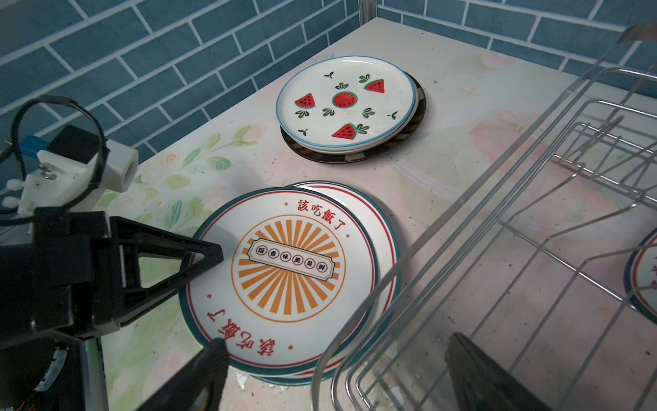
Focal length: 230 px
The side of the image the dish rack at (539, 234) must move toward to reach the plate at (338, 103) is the left.
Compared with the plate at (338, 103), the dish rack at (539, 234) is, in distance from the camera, closer.
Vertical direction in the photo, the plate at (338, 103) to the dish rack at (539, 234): down.
